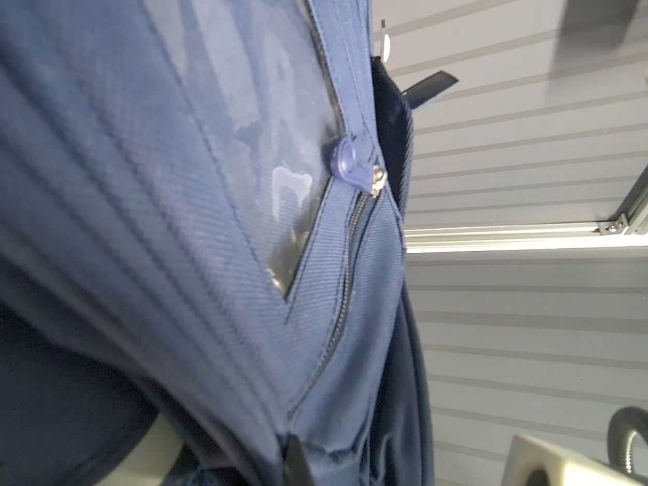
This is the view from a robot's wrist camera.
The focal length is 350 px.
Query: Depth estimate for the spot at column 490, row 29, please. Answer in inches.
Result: ~17.9 in
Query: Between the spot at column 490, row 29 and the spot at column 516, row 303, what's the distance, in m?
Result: ~0.490 m
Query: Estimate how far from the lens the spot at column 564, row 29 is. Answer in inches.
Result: ~17.7 in
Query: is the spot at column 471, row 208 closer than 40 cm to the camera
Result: no
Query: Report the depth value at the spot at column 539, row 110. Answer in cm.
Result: ~54.4 cm
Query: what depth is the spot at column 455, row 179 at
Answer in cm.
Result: ~68.9 cm
